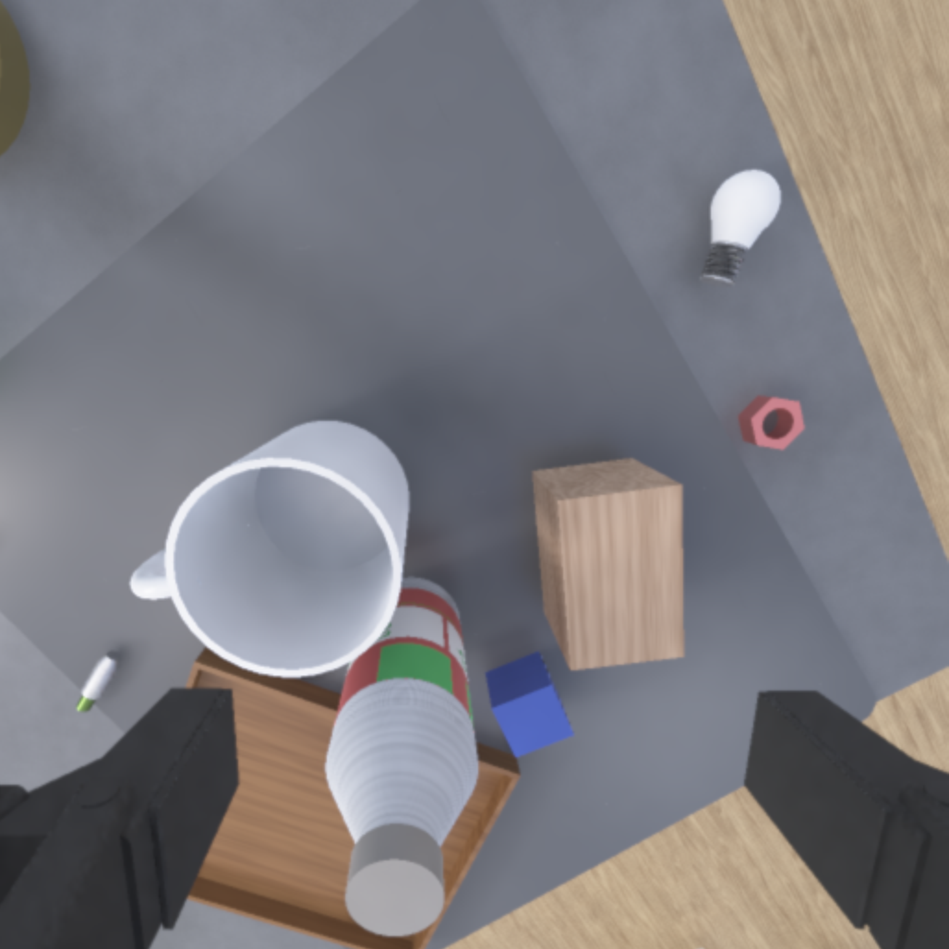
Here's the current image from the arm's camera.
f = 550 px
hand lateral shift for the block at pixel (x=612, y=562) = 75 mm to the right.
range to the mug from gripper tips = 239 mm.
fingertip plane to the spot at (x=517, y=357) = 217 mm.
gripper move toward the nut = 182 mm to the right, 35 mm up, 214 mm forward.
